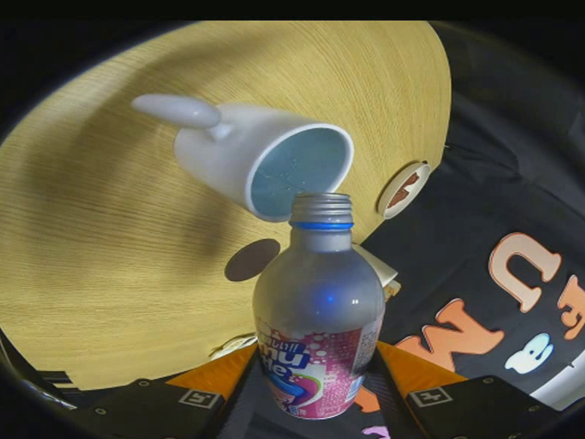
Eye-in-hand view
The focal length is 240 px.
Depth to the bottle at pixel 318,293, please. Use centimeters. Roughly 9.7 centimeters
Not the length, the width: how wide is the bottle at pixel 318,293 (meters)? Roughly 0.061 meters
